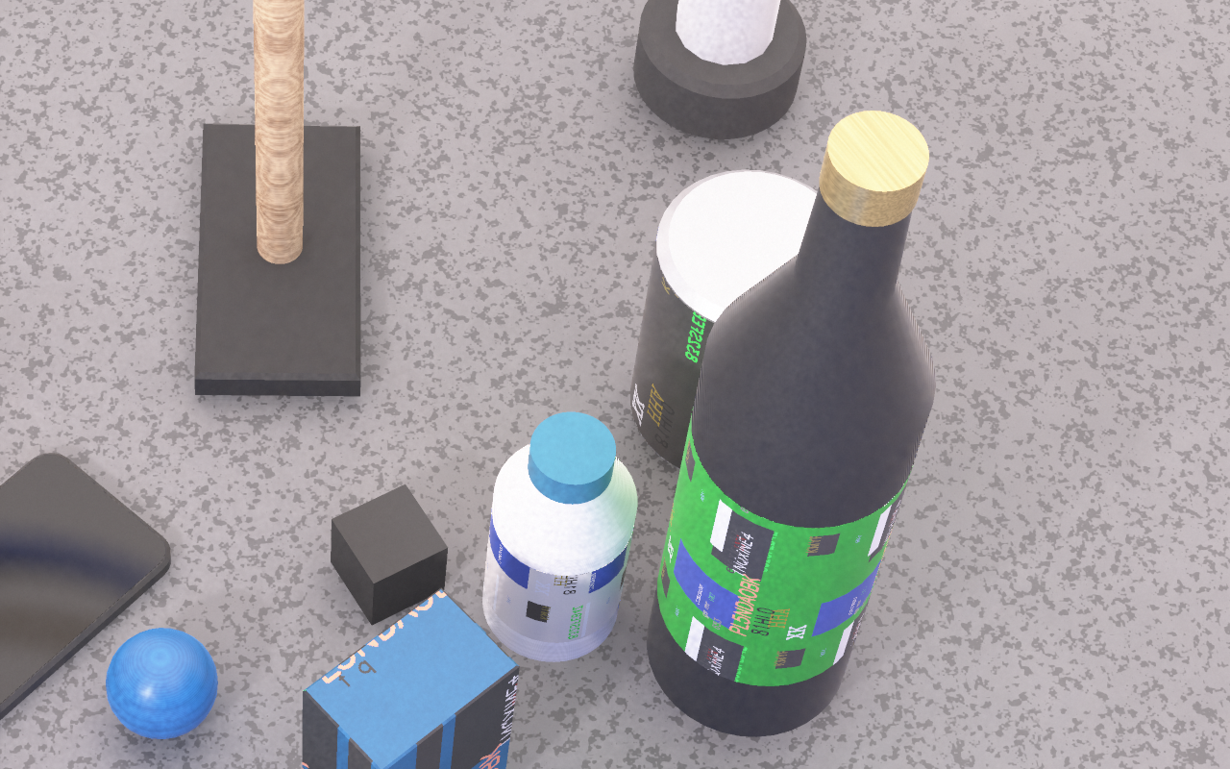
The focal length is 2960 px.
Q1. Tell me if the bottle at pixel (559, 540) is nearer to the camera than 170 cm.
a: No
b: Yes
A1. b

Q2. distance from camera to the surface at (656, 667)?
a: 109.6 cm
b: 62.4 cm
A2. a

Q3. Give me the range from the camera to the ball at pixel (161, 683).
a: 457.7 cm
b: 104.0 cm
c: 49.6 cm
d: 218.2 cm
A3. b

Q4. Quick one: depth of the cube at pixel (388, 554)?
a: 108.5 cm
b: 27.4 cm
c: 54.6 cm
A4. a

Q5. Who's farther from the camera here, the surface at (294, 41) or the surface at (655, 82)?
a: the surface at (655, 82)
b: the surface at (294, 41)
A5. a

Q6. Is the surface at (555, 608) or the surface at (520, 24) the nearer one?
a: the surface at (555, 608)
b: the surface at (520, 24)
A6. a

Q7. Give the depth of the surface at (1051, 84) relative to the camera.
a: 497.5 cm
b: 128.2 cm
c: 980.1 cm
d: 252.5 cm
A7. b

